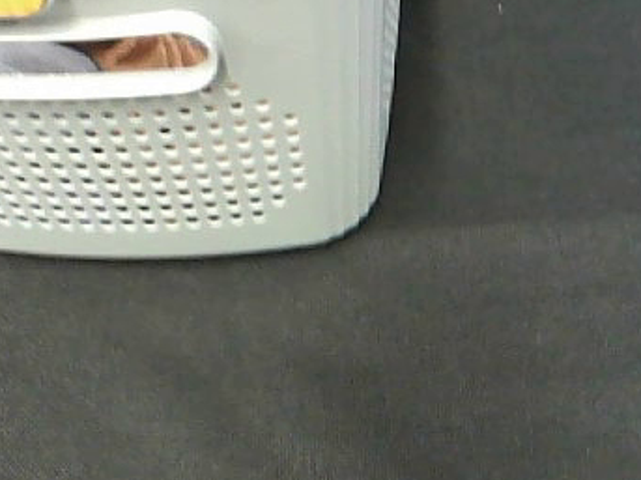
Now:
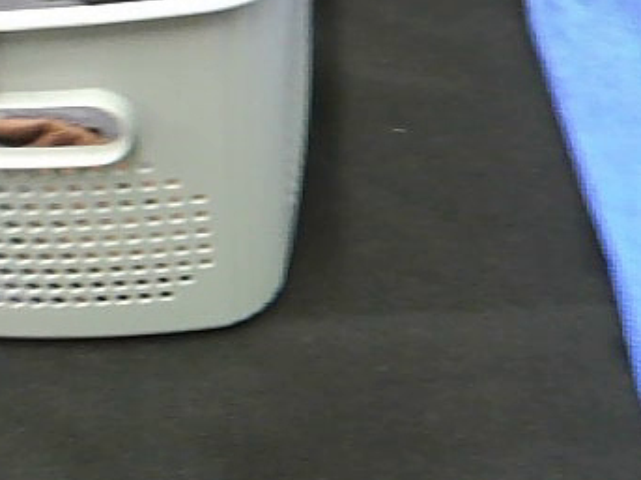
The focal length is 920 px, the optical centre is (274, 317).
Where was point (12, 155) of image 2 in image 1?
[93, 82]
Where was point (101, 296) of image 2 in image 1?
[193, 216]
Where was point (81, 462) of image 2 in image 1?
[179, 387]
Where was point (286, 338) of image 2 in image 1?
[383, 254]
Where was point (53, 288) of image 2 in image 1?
[143, 210]
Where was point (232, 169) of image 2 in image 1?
[329, 88]
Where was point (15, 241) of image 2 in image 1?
[102, 166]
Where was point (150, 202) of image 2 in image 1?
[239, 124]
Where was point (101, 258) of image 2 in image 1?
[191, 181]
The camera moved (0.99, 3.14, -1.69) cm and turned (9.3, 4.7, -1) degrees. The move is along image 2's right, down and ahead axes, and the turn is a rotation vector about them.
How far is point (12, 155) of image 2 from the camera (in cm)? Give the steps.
Same point in image 1: (93, 82)
Lens distortion: small
Without the rotation = (93, 82) rotated by (-9.3, -4.7, 1) degrees = (22, 229)
Parallax in y = 229 - 155 = 74 px
Pixels from centre = 229 - 317 = -88 px
Depth = (focal length * move down - pixels from centre * move ahead) / parallax = (920 * 3.14 - (-88) * (-1.69)) / 74 = (2888.8 - 148.72) / 74 = 2740.08 / 74 = 37.0 cm
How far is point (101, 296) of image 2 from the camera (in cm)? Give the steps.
Same point in image 1: (193, 216)
Lens distortion: small
Without the rotation = (193, 216) rotated by (-9.3, -4.7, 1) degrees = (117, 364)
Parallax in y = 364 - 296 = 68 px
Pixels from centre = 364 - 317 = 47 px
Depth = (focal length * move down - pixels from centre * move ahead) / parallax = (920 * 3.14 - 47 * (-1.69)) / 68 = (2888.8 - (-79.43)) / 68 = 2968.23 / 68 = 43.7 cm
